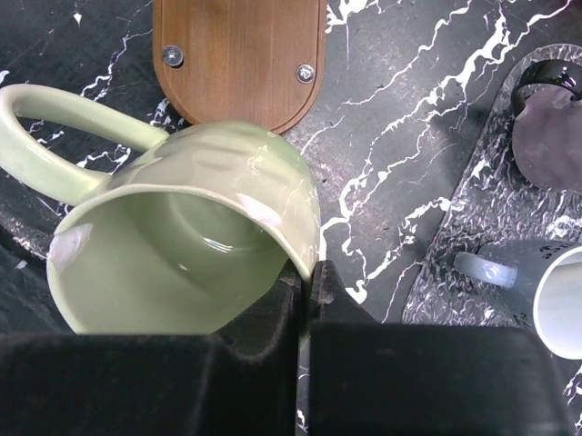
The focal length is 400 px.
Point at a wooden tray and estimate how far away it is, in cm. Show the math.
Location: (245, 41)
Endpoints: (154, 66), (323, 66)
Size in pixels = 323 - 154 = 169 px
Real size ≈ 9.9 cm
Distance = focal length · real size / size in pixels = 400 · 9.9 / 169 = 23.4 cm
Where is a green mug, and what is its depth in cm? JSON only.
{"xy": [181, 232], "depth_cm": 18.2}
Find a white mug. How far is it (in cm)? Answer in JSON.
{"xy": [575, 312], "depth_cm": 23.8}
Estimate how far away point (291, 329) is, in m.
0.080
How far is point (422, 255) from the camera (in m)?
0.305
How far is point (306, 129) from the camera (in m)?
0.275
